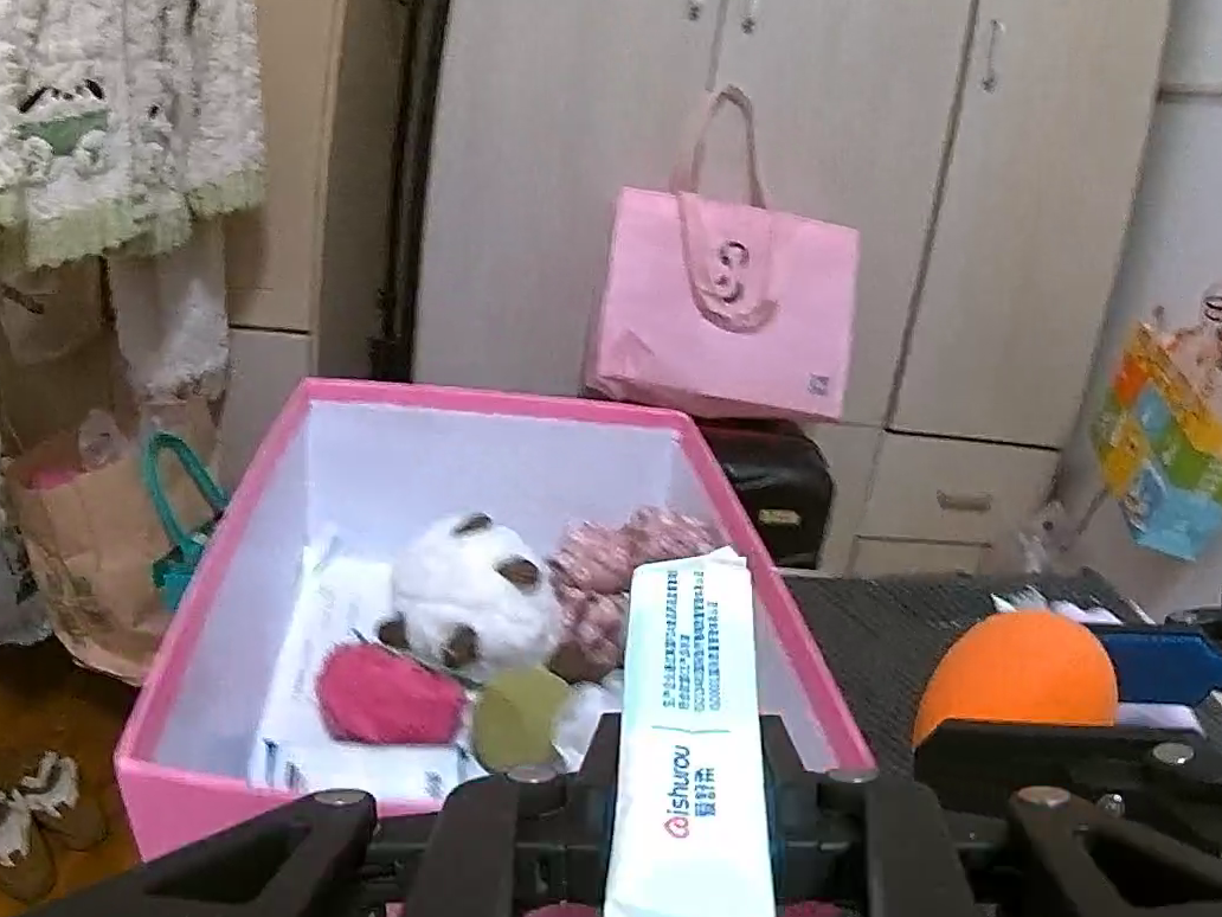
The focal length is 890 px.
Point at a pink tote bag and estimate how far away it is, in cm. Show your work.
Position in the image: (727, 313)
Opposite edges: (613, 229), (855, 280)
Size in pixels = sqrt((855 - 613)^2 + (280 - 229)^2) = 247 px
Actual size: about 31.1 cm
Distance = focal length * actual size / size in pixels = 890 * 31.1 / 247 = 112.1 cm
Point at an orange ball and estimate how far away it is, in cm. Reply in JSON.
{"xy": [1023, 666], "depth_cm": 16.2}
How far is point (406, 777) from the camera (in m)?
0.32
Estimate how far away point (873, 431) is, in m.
1.31
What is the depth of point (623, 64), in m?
1.00
